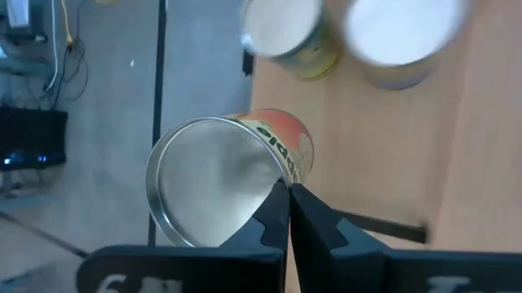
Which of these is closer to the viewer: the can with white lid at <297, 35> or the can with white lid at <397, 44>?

the can with white lid at <397, 44>

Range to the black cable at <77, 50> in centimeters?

203.3 cm

